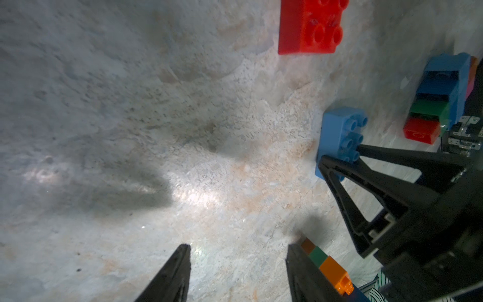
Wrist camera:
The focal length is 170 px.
Should the hand be moved left or right to match up with the pinched brick?

Right for the pinched brick.

depth of the pinched brick

Roughly 147 mm.

